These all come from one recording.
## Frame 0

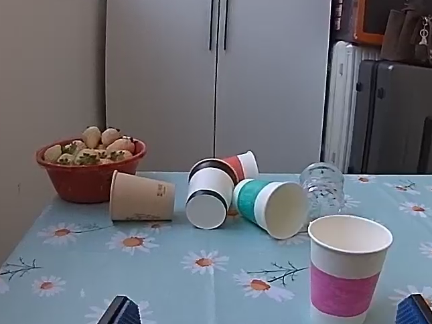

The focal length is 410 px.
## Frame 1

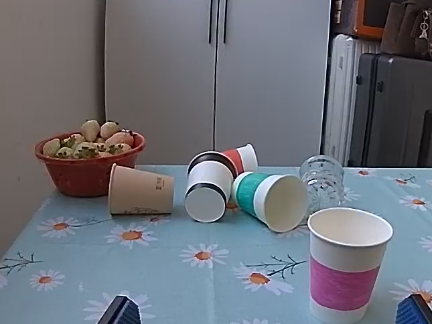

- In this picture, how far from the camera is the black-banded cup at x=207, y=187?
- About 53.3 centimeters from the camera.
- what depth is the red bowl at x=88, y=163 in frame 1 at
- Its depth is about 55.2 centimeters.
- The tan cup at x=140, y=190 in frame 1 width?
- About 6.3 centimeters, judging by the image.
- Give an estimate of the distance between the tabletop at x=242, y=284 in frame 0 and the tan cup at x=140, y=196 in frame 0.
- It comes to 19.8 centimeters.
